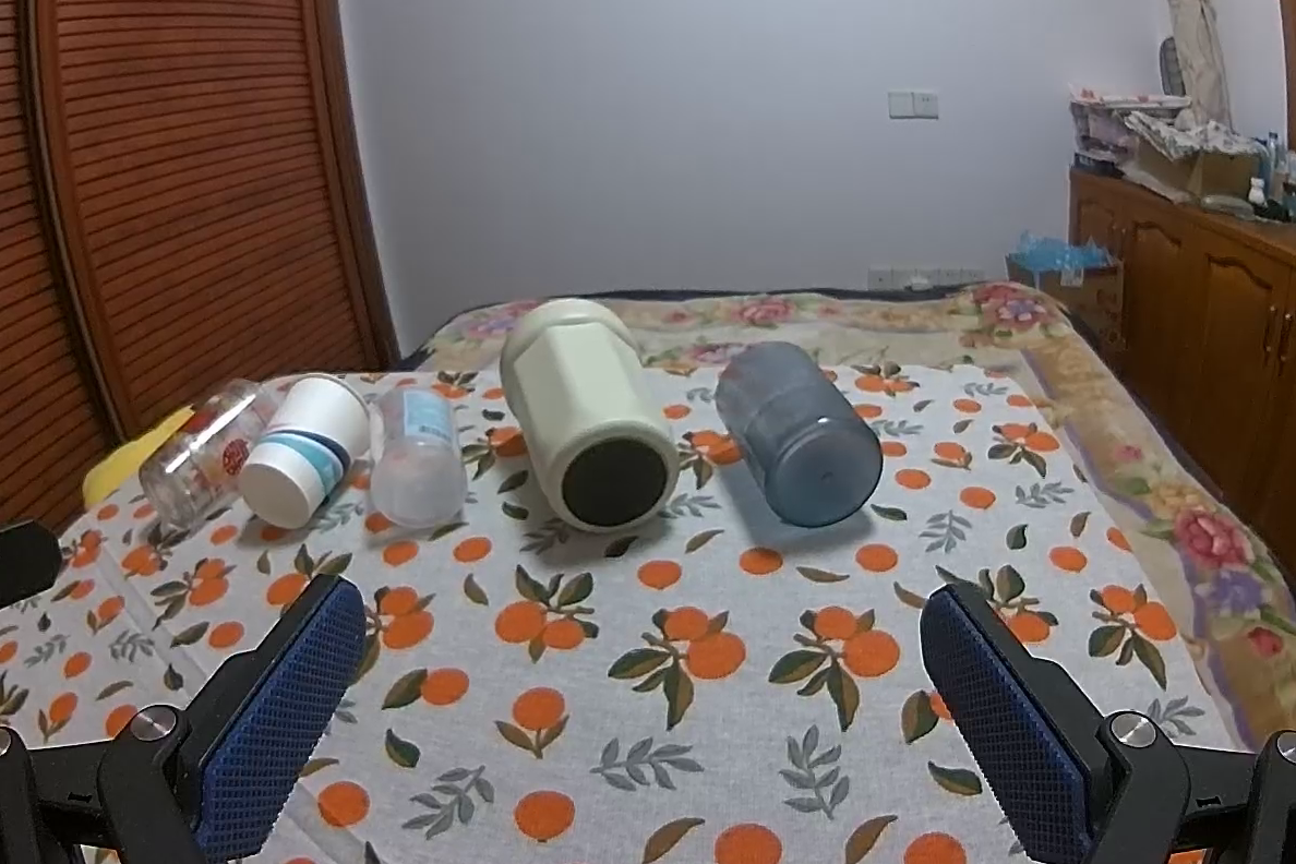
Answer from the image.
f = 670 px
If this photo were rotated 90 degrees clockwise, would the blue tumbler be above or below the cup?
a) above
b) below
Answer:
b) below
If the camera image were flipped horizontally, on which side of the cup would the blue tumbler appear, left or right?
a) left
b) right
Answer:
a) left
